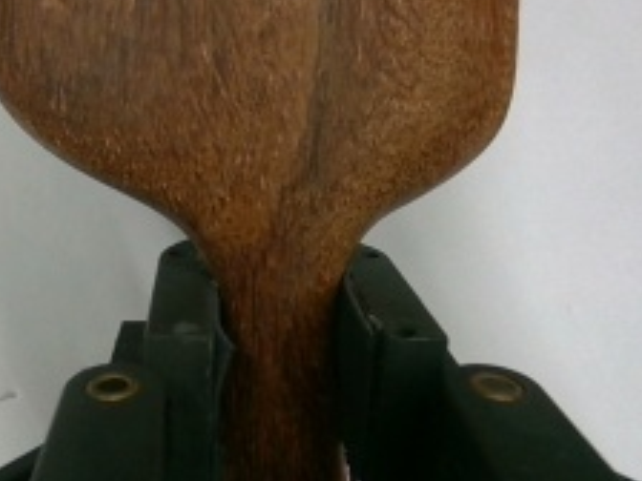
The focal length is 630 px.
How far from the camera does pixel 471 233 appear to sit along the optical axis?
179 mm

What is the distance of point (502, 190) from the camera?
185 millimetres

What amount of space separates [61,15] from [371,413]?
6.3 cm

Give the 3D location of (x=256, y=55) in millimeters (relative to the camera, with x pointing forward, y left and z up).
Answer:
(82, 9, 24)

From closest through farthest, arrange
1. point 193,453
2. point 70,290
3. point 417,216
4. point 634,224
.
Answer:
point 193,453, point 70,290, point 417,216, point 634,224

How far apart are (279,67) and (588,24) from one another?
156 millimetres

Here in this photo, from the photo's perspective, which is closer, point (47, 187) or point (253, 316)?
point (253, 316)

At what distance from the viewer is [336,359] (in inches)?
3.37

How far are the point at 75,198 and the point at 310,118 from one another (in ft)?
0.273

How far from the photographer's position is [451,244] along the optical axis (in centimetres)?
17.6

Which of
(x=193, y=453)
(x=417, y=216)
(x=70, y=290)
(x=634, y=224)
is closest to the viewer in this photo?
(x=193, y=453)

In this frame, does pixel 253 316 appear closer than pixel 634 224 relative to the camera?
Yes

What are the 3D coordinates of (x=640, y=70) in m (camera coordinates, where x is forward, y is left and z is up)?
(0.209, -0.096, 0.052)

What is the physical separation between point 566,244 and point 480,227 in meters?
0.027

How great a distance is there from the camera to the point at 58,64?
0.077 metres

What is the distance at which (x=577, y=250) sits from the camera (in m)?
0.190

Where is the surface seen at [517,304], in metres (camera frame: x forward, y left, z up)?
(0.180, -0.052, -0.018)

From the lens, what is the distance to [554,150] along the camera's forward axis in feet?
0.633

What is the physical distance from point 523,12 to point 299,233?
0.478 feet

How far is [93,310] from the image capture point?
5.55 inches

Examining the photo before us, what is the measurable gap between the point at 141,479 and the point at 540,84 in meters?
0.177

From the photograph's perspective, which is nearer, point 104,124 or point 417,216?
point 104,124

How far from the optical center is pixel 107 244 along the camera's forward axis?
0.475ft
